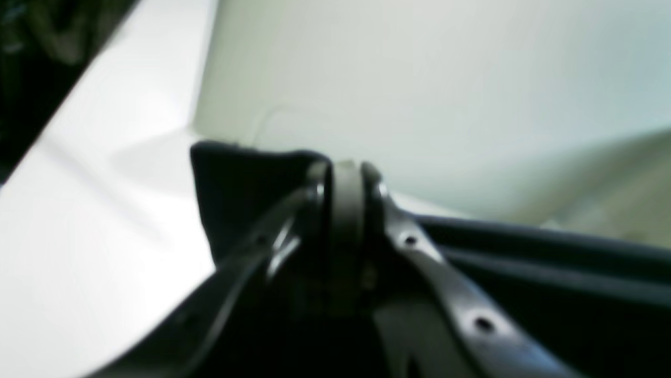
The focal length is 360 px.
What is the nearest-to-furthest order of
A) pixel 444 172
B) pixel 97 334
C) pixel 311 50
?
pixel 97 334
pixel 311 50
pixel 444 172

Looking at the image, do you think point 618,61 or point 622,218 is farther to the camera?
point 622,218

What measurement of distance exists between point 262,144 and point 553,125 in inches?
18.20

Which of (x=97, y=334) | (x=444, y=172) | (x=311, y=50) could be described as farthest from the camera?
(x=444, y=172)

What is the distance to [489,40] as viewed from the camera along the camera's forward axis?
466 mm

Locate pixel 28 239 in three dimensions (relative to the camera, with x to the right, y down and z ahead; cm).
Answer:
(-33.2, 5.5, 38.1)

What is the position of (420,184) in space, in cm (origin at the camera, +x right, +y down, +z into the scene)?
(15.6, -0.9, 66.0)

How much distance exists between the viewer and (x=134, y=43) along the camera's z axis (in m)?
0.685

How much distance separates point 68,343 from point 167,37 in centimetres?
61.5

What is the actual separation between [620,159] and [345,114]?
0.492 meters

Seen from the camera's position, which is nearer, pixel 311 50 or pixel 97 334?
pixel 97 334

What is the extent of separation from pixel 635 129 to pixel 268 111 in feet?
1.921

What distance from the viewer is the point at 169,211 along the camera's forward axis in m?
0.475

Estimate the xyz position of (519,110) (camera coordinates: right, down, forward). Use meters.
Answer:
(0.278, -0.118, 0.547)

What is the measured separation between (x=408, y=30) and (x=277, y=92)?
0.631 feet

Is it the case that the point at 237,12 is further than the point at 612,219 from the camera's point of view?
No

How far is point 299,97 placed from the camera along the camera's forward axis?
523 millimetres

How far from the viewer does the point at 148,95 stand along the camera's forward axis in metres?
0.605

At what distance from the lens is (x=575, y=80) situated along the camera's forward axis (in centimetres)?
51.2

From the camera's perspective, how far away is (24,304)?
0.341 metres

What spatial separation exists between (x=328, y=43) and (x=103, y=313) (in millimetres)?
401

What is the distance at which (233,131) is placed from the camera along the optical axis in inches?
22.19

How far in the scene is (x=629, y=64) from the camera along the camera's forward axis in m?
0.498
